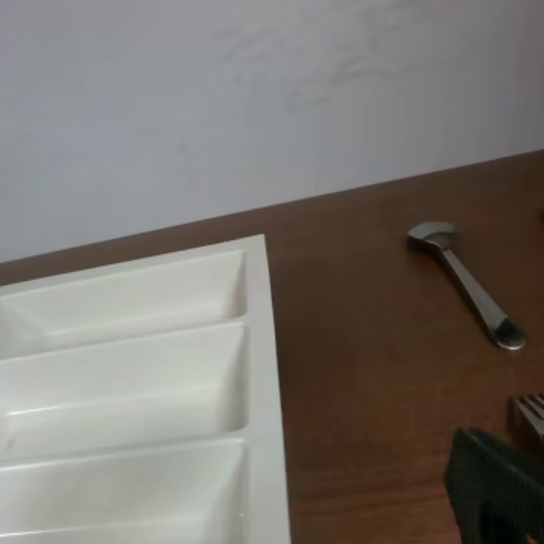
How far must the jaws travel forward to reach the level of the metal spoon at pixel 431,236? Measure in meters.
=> 0.344
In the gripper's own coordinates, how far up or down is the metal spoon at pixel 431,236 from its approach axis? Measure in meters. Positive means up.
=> -0.084
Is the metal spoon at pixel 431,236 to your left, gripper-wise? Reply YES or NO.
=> NO
